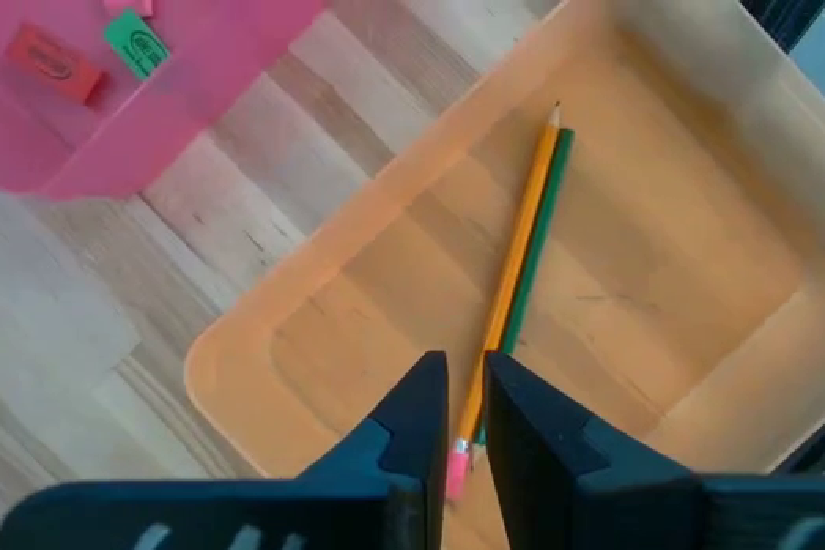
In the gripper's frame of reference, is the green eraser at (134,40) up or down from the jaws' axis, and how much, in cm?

The gripper should go 8.1cm up.

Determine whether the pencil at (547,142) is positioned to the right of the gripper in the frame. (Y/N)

Y.

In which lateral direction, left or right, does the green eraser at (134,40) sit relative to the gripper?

Left, I think.

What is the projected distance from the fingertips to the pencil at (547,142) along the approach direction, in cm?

Around 16.5cm forward.

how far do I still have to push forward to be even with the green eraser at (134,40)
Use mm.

About 178mm.

